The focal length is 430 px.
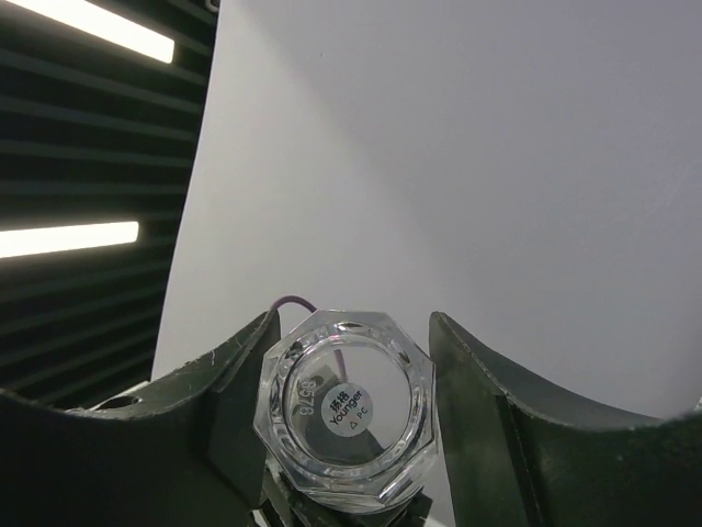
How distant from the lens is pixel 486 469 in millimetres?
84

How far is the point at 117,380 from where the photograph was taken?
2.523 meters

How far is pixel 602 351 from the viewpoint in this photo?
2.103ft

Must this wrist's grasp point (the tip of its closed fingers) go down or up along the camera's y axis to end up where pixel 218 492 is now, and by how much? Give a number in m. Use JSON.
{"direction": "down", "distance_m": 0.025}

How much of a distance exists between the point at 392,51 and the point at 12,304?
198.6 centimetres

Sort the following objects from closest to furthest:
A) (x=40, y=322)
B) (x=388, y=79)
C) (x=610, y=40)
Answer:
1. (x=610, y=40)
2. (x=388, y=79)
3. (x=40, y=322)

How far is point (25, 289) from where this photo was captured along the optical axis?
184.9 cm

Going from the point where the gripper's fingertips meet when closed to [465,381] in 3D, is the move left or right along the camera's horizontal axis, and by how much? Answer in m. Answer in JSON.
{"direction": "right", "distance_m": 0.026}

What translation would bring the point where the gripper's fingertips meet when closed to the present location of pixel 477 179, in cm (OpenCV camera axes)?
(18.3, -15.8, 51.6)

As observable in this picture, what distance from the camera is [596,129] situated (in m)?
0.599

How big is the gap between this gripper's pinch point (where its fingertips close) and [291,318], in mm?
685

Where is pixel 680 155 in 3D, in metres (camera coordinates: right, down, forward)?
(0.429, -0.154, 0.570)

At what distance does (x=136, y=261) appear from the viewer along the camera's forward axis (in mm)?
2346

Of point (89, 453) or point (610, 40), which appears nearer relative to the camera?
point (89, 453)

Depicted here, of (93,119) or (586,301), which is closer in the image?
(586,301)

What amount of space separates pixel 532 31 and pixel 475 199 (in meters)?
0.247

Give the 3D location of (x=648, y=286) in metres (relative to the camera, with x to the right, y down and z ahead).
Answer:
(0.411, 0.022, 0.606)

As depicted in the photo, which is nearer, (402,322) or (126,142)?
(402,322)

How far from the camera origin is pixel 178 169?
2.376m

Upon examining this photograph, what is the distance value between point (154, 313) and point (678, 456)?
2.866m

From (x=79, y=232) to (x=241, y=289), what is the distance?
157.3cm

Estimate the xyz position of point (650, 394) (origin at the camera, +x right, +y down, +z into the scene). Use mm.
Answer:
(428, 183, 627)

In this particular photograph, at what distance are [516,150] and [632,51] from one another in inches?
7.44

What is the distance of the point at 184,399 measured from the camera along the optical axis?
2.91 inches

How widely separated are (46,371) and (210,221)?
184.2 centimetres

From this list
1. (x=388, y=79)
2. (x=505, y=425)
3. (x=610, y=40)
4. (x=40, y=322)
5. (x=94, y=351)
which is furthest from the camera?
(x=94, y=351)

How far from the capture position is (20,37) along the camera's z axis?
154.2cm
